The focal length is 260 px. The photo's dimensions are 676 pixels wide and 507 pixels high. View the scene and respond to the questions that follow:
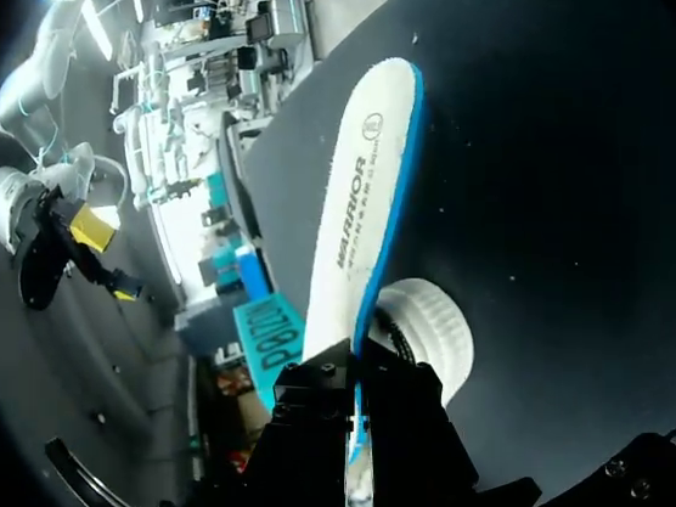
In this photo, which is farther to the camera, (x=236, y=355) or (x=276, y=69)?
(x=236, y=355)

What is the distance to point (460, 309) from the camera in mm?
129

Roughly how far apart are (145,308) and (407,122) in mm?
5371

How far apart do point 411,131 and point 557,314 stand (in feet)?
0.30

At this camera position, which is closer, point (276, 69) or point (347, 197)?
point (347, 197)

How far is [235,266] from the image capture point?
1847mm

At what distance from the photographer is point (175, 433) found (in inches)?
96.87

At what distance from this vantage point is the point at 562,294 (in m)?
0.07

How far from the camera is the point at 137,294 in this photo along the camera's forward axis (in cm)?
363.5

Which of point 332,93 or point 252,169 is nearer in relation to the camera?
point 332,93

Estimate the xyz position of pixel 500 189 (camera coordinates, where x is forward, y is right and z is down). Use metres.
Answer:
(0.085, 0.064, -0.026)

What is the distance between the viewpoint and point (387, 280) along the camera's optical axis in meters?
0.19

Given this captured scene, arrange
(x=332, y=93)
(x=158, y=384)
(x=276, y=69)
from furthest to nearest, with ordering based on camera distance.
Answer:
(x=158, y=384), (x=276, y=69), (x=332, y=93)

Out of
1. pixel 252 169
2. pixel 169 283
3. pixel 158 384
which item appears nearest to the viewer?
pixel 252 169

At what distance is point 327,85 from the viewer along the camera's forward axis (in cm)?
17.1

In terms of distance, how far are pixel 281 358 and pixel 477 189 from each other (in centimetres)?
46.7

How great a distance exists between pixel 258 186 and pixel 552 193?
1.857ft

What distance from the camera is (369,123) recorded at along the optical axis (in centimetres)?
9.3

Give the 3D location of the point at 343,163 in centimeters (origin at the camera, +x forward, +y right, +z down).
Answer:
(11.4, 0.2, -4.2)

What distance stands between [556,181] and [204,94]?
385.5cm

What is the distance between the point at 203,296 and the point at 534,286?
5614 mm

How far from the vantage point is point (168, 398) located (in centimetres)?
290.8

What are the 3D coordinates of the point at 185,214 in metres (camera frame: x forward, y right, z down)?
(4.316, -2.968, -0.736)
